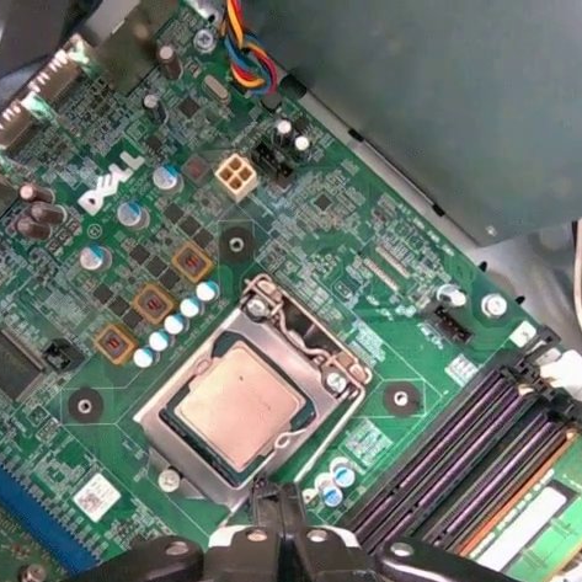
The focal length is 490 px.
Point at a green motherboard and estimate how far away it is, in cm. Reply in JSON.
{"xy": [336, 236], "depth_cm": 16.4}
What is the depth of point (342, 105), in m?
0.163
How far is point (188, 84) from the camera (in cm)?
16.6
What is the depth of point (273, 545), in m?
0.105
